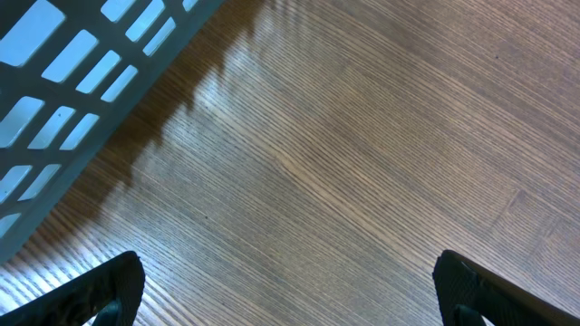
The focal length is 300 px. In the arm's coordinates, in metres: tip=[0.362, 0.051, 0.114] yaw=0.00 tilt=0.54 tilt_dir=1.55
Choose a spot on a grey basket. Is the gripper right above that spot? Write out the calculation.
Grey basket: pixel (89, 50)
Spot straight below the gripper: (287, 223)
Error right in the picture ≈ -0.095 m
Error up in the picture ≈ 0.090 m
Picture right, in the arm's axes = (cos(yaw), sin(yaw)) = (cos(0.00), sin(0.00)) = (1.000, 0.000)
Picture up, in the arm's axes = (-sin(yaw), cos(yaw)) = (0.000, 1.000)
Move = error right · picture right + error up · picture up = -0.095 · (1.000, 0.000) + 0.090 · (0.000, 1.000) = (-0.095, 0.090) m
New position = tip + move = (0.362, 0.051) + (-0.095, 0.090) = (0.267, 0.141) m
Distance to move = √((-0.095)² + 0.090²) = 0.131 m
Lined up (within 0.02 m)? 0.131 ≥ 0.02, so no
